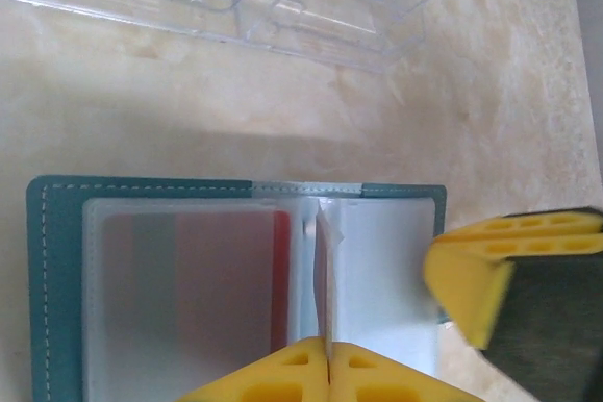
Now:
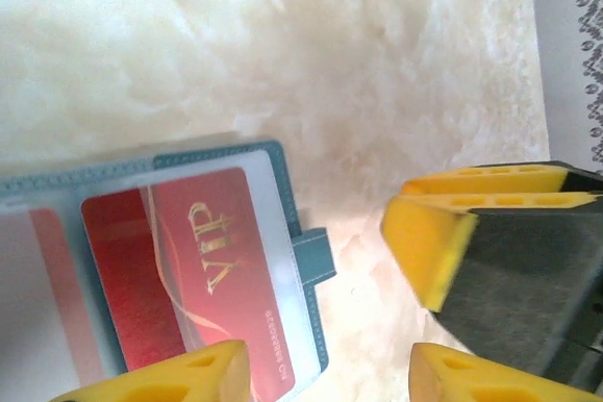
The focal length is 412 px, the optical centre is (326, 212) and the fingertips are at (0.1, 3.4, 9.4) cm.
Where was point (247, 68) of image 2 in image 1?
[380, 144]
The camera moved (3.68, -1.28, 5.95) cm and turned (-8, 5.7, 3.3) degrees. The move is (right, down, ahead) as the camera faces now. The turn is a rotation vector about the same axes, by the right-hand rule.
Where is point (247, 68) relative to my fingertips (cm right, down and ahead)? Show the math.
Same point in image 1: (380, 144)
Lens distortion: small
Without the rotation = (380, 144) rotated by (8, -5.7, -3.3) degrees = (334, 82)
Shift in x = 334 - 247 = 87 px
Pixels from centre = 334 - 326 = 8 px
Depth = (focal length × move right - pixels from centre × move ahead) / shift = (412 × 3.68 - 8 × 5.95) / 87 = (1516.16 - 47.6) / 87 = 1468.56 / 87 = 16.9 cm
Right of the camera = (x - centre x) × depth / focal length = (247 - 326) × 16.9 / 412 = -3.2 cm
Down from the camera = (y - centre y) × depth / focal length = (68 - 212) × 16.9 / 412 = -5.9 cm
Offset = (right, down, depth) - fingertips = (-3.2, -5.9, 16.9) - (0.1, 3.4, 9.4) = (-3.3, -9.3, 7.5) cm
Would the fingertips close on that exact spot? no
